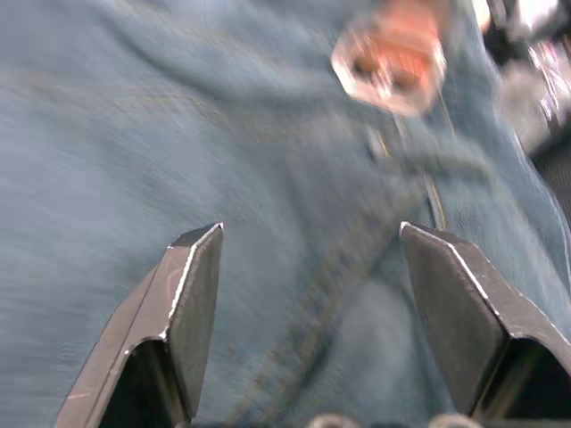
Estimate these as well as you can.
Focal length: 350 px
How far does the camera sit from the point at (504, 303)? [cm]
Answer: 6.4 centimeters.
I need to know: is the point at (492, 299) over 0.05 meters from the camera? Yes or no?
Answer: Yes.
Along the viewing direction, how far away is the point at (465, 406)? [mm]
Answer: 70 millimeters.
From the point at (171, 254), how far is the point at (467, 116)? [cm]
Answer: 14.8 centimeters.
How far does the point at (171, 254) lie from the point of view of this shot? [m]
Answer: 0.079 meters.
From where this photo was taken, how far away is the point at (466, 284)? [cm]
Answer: 6.9 centimeters.
